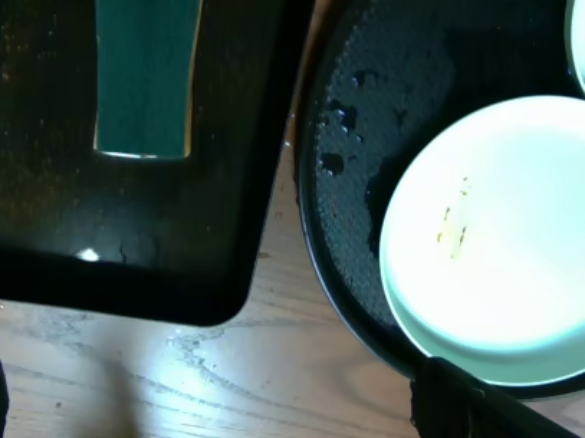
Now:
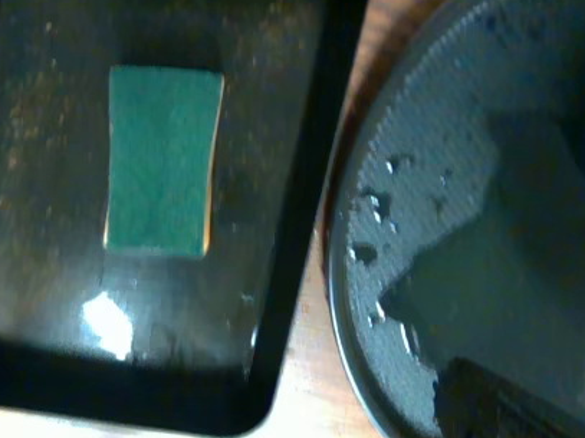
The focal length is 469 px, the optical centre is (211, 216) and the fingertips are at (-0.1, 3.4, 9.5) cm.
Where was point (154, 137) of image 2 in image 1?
[138, 48]
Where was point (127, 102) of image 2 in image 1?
[113, 13]
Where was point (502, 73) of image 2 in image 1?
out of view
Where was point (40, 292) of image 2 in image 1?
[36, 200]
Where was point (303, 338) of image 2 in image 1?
[277, 244]
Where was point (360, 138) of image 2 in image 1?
[327, 54]
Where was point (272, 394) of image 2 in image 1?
[247, 289]
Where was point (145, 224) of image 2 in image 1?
[132, 131]
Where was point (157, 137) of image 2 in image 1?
[142, 47]
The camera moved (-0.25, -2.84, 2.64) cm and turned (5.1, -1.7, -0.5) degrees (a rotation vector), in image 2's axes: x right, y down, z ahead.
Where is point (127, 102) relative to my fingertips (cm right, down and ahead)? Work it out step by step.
Same point in image 1: (113, 13)
Lens distortion: small
Without the rotation = (113, 13) rotated by (-5.1, 1.7, 0.5) degrees = (132, 61)
Parallax in y = 61 − 102 = -41 px
Pixels from centre = 61 − 216 = -155 px
Depth = (focal length × move down − pixels from centre × move ahead) ÷ parallax = (469 × (-2.84) − (-155) × 2.64) ÷ (-41) = (-1331.96 − (-409.2)) ÷ (-41) = -922.76 ÷ (-41) = 22.5 cm
Right of the camera = (x − centre x) × depth ÷ focal length = (127 − 211) × 22.5 ÷ 469 = -4.0 cm
Down from the camera = (y − centre y) × depth ÷ focal length = (102 − 216) × 22.5 ÷ 469 = -5.5 cm
From the fingertips = (right, down, depth) − fingertips = (-4.0, -5.5, 22.5) − (-0.1, 3.4, 9.5) = (-3.9, -8.9, 13.0) cm
Between the fingers? no
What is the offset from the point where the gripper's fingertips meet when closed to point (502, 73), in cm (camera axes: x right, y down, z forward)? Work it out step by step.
Same point in image 1: out of view, so can't triangulate
Estimated depth ≈ 25.9 cm
Right of the camera ≈ 16.3 cm
Down from the camera ≈ -8.0 cm
From the fingertips = (right, down, depth) − fingertips = (16.3, -8.0, 25.9) − (-0.1, 3.4, 9.5) = (16.4, -11.4, 16.4) cm
Between the fingers? no
